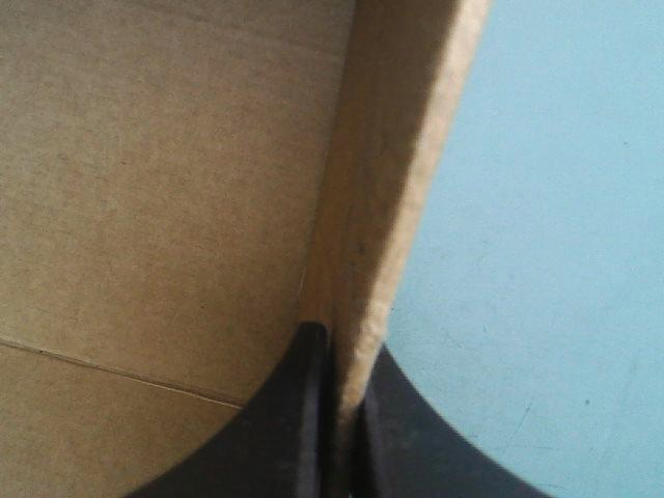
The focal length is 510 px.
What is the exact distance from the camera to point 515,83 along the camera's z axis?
0.347 m

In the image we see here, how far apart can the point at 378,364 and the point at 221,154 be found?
117mm

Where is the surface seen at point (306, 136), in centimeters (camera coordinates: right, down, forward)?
(-0.9, -3.2, 18.5)

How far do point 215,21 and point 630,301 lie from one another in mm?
297

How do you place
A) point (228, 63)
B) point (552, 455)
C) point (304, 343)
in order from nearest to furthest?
point (304, 343), point (228, 63), point (552, 455)

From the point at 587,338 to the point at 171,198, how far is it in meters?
0.267

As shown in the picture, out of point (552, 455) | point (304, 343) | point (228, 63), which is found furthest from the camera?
point (552, 455)

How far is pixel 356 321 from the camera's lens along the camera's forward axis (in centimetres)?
9.2

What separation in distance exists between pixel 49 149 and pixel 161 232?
5.1 centimetres

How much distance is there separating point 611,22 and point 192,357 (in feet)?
1.137

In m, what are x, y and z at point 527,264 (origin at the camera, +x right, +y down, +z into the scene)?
(0.126, 0.025, 0.329)

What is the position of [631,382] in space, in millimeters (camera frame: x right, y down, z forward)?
(185, 97, 318)

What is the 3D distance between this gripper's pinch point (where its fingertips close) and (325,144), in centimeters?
8.7

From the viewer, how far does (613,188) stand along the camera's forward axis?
33.7 centimetres

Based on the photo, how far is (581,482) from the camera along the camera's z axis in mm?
308

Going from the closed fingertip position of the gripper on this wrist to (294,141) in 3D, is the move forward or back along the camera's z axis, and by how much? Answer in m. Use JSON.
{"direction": "forward", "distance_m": 0.063}

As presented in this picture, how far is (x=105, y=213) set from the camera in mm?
198

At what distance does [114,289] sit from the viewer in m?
0.203

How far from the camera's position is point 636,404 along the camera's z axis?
31.6cm

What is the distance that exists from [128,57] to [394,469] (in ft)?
0.555

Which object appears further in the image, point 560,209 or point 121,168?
point 560,209

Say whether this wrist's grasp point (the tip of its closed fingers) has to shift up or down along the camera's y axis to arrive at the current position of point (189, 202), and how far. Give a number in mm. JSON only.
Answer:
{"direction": "up", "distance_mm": 40}

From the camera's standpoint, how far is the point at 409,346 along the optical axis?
320 mm

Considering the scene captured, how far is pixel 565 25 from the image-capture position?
0.353 metres

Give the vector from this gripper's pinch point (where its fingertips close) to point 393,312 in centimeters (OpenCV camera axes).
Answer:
(3.8, 2.3, 20.0)

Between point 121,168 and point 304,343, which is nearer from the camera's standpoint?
point 304,343
